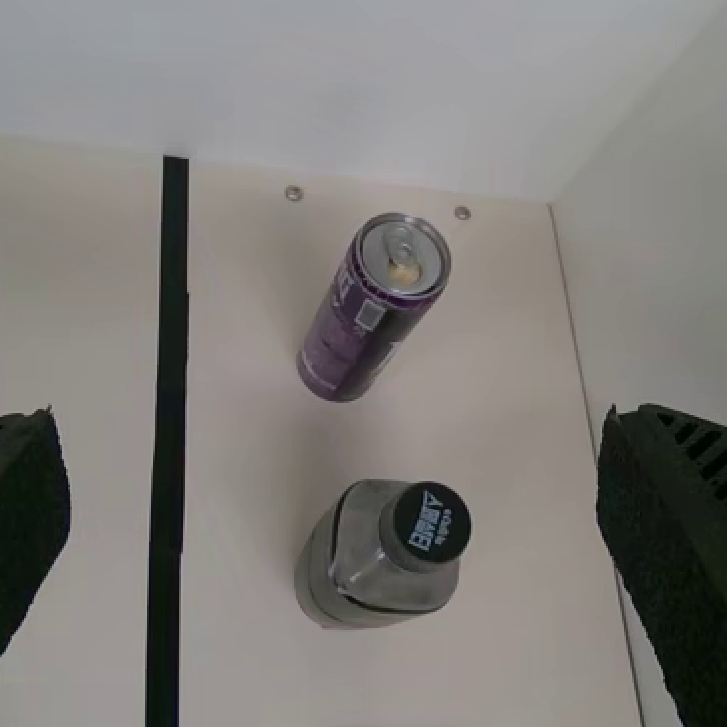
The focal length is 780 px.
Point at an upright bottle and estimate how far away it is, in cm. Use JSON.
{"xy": [382, 557], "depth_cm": 36.7}
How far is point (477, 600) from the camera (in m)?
0.522
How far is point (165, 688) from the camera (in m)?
0.443
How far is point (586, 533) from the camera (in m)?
0.568
